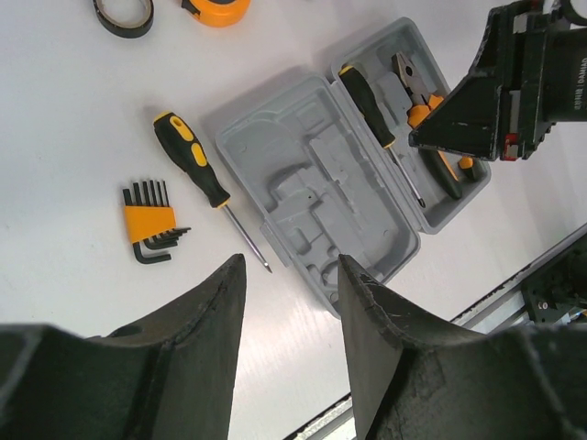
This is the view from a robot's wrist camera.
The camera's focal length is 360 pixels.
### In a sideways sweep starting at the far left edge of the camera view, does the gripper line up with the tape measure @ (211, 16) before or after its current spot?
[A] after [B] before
[B] before

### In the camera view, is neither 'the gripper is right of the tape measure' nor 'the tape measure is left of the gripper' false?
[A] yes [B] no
[A] yes

